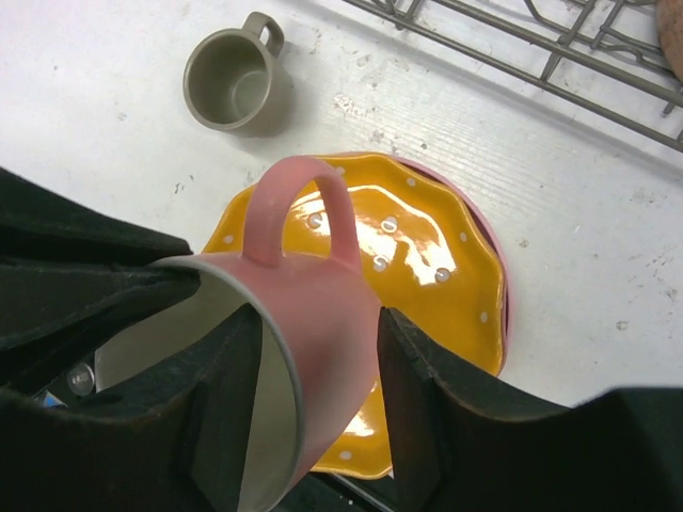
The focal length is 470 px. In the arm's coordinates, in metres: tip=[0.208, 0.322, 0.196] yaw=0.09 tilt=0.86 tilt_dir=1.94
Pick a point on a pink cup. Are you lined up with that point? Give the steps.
Pink cup: at (312, 298)
Spot straight below the gripper: (317, 311)
Offset right in the picture ≈ -0.001 m
Offset up in the picture ≈ 0.005 m
Picture right, in the arm's axes = (cos(yaw), sin(yaw)) = (cos(0.09), sin(0.09)) = (0.996, 0.090)
Picture up, in the arm's axes = (-sin(yaw), cos(yaw)) = (-0.090, 0.996)
Move = offset right × picture right + offset up × picture up = -0.001 × (0.996, 0.090) + 0.005 × (-0.090, 0.996) = (-0.001, 0.005) m
Goal = tip + move = (0.208, 0.322) + (-0.001, 0.005) = (0.207, 0.327) m
Length of the move = √((-0.001)² + 0.005²) = 0.005 m
Lined up (within 0.02 m)? 0.005 < 0.02, so yes
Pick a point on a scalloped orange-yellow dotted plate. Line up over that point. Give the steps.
Scalloped orange-yellow dotted plate: at (434, 276)
Spot straight below the gripper: (317, 311)
Offset right in the picture ≈ 0.026 m
Offset up in the picture ≈ -0.001 m
Picture right, in the arm's axes = (cos(yaw), sin(yaw)) = (cos(0.09), sin(0.09)) = (0.996, 0.090)
Picture up, in the arm's axes = (-sin(yaw), cos(yaw)) = (-0.090, 0.996)
Move = offset right × picture right + offset up × picture up = 0.026 × (0.996, 0.090) + (-0.001) × (-0.090, 0.996) = (0.026, 0.001) m
Goal = tip + move = (0.208, 0.322) + (0.026, 0.001) = (0.234, 0.323) m
Length of the move = √(0.026² + 0.001²) = 0.026 m
Lined up already (within 0.02 m)? 0.026 ≥ 0.02, so no
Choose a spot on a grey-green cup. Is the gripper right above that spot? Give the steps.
Grey-green cup: at (237, 84)
Spot straight below the gripper: (317, 311)
Offset right in the picture ≈ -0.124 m
Offset up in the picture ≈ 0.137 m
Picture right, in the arm's axes = (cos(yaw), sin(yaw)) = (cos(0.09), sin(0.09)) = (0.996, 0.090)
Picture up, in the arm's axes = (-sin(yaw), cos(yaw)) = (-0.090, 0.996)
Move = offset right × picture right + offset up × picture up = -0.124 × (0.996, 0.090) + 0.137 × (-0.090, 0.996) = (-0.136, 0.125) m
Goal = tip + move = (0.208, 0.322) + (-0.136, 0.125) = (0.072, 0.447) m
Length of the move = √((-0.136)² + 0.125²) = 0.185 m
Lined up (within 0.02 m)? 0.185 ≥ 0.02, so no
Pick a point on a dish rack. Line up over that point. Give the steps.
Dish rack: at (607, 50)
Spot straight below the gripper: (317, 311)
Offset right in the picture ≈ 0.127 m
Offset up in the picture ≈ 0.139 m
Picture right, in the arm's axes = (cos(yaw), sin(yaw)) = (cos(0.09), sin(0.09)) = (0.996, 0.090)
Picture up, in the arm's axes = (-sin(yaw), cos(yaw)) = (-0.090, 0.996)
Move = offset right × picture right + offset up × picture up = 0.127 × (0.996, 0.090) + 0.139 × (-0.090, 0.996) = (0.114, 0.150) m
Goal = tip + move = (0.208, 0.322) + (0.114, 0.150) = (0.322, 0.472) m
Length of the move = √(0.114² + 0.150²) = 0.188 m
Lined up already (within 0.02 m)? 0.188 ≥ 0.02, so no
